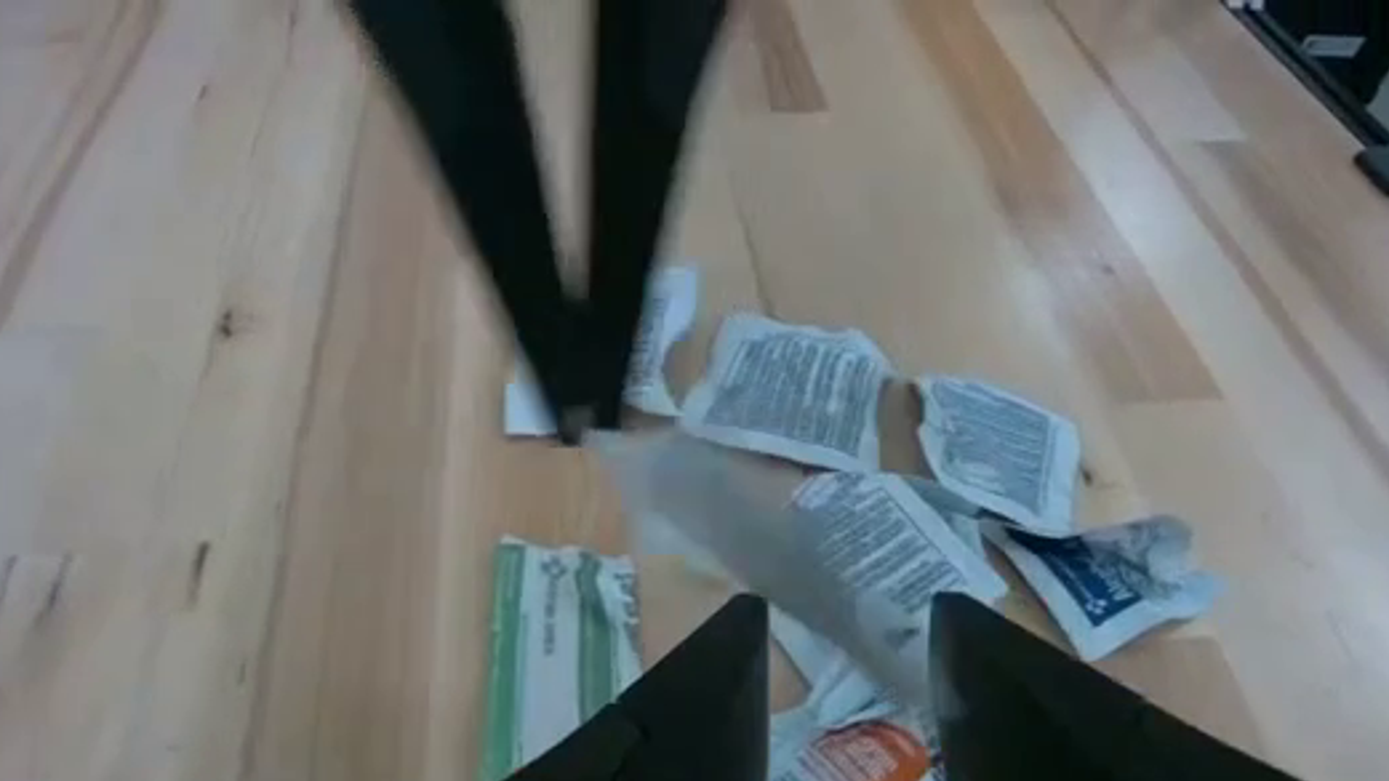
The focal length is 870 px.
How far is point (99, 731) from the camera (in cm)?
16.3
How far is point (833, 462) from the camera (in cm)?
21.7
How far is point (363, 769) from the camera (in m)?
0.165
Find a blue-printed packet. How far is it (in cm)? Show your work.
Position in the image: (1118, 585)
Edges: (1100, 530), (1108, 655)
Size in pixels = sqrt((1108 - 1100)^2 + (655 - 530)^2) = 125 px
Real size: about 3.0 cm
Depth = focal length * real size / size in pixels = 870 * 3.0 / 125 = 20.9 cm
